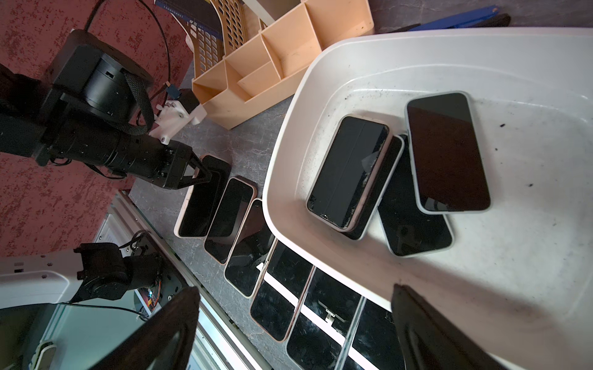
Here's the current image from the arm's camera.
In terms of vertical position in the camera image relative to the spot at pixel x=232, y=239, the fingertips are further down.
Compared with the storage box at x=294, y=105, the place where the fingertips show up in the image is lower.
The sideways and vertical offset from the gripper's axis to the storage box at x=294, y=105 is 0.001 metres to the left and 0.046 metres up.
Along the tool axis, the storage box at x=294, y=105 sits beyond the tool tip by 0.260 metres.
